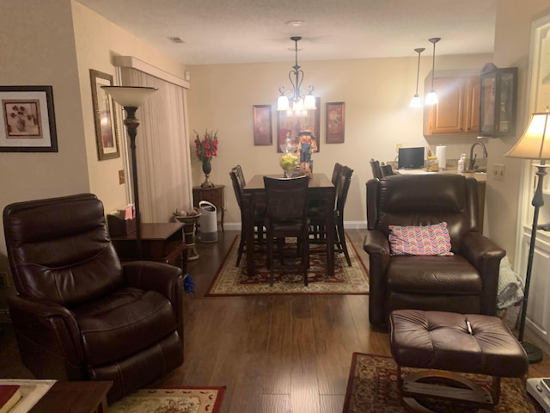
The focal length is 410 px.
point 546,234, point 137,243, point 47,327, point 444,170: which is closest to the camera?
point 47,327

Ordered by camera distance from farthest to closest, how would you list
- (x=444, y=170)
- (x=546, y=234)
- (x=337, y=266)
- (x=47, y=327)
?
(x=444, y=170), (x=337, y=266), (x=546, y=234), (x=47, y=327)

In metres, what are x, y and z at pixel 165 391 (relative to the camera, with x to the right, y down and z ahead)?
(-0.63, 1.06, 2.34)

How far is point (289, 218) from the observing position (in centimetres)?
385

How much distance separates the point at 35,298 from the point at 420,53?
5.38 metres

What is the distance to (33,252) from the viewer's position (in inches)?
97.3

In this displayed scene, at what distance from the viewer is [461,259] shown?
2994 mm

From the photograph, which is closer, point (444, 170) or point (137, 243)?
point (137, 243)

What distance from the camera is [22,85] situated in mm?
3047

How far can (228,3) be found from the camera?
3.21m

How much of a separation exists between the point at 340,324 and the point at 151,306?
1479 millimetres

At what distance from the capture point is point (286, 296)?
369cm

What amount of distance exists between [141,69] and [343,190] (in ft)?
7.68

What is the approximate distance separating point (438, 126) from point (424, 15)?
7.37 feet

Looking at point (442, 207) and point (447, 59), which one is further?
point (447, 59)

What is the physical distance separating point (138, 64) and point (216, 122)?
2374 millimetres

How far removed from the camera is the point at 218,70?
603 centimetres

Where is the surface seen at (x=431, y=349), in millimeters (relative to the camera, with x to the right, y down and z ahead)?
(749, 683, 1944)

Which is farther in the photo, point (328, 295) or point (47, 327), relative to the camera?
point (328, 295)

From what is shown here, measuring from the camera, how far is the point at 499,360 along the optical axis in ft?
6.15

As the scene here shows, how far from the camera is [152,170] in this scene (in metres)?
4.30

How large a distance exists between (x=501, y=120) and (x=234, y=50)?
10.5 ft

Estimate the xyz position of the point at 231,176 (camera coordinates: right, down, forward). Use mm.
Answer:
(-467, -319, 4383)
